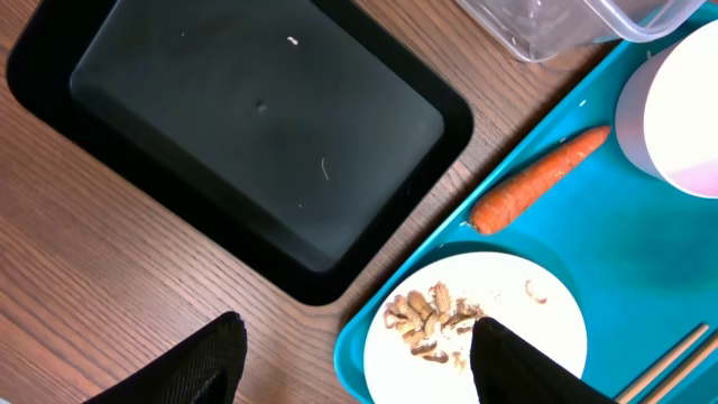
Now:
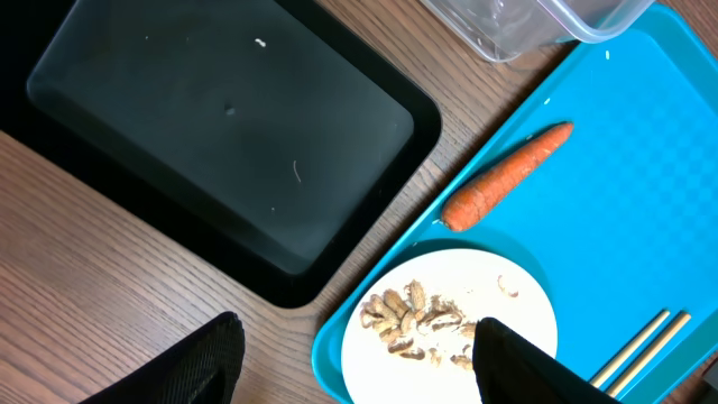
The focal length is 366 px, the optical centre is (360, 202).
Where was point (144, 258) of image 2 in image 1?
[173, 251]
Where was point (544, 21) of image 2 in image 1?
[583, 20]
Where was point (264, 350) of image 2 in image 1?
[287, 347]
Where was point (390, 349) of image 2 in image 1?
[413, 351]
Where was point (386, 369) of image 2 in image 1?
[408, 371]
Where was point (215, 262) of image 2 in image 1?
[243, 257]
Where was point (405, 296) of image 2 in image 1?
[430, 298]
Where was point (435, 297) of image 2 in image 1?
[461, 301]
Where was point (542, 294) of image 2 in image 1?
[572, 302]
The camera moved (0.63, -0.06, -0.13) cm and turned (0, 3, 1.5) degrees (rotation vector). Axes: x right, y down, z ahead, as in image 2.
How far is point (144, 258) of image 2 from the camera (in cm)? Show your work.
Same point in image 1: (173, 251)
Lens distortion: small
Without the rotation = (173, 251) rotated by (0, -3, -1.5) degrees = (150, 258)
Parallax in x = 150 − 144 = 6 px, too small to triangulate
Depth ≈ 29.3 cm
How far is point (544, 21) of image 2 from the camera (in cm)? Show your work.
Same point in image 1: (583, 20)
Lens distortion: small
Without the rotation = (583, 20) rotated by (0, -3, -1.5) degrees = (553, 20)
Parallax in x = 553 − 544 = 9 px, too small to triangulate
Depth ≈ 21.3 cm
